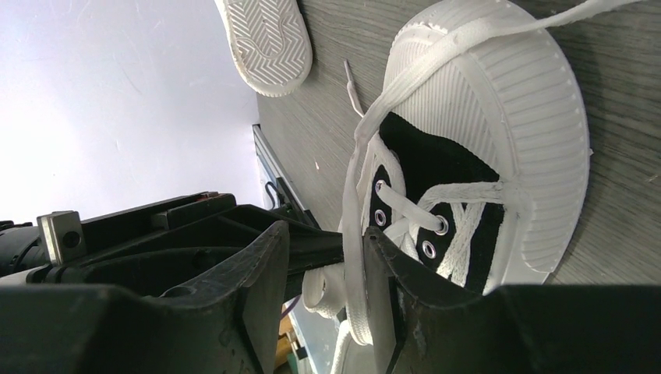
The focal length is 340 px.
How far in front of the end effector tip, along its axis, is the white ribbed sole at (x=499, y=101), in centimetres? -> 1.0
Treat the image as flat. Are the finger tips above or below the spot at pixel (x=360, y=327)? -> above
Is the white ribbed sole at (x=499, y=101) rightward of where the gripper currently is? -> yep
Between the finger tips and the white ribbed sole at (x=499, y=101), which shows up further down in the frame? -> the finger tips
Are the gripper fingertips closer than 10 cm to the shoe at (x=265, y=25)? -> nope
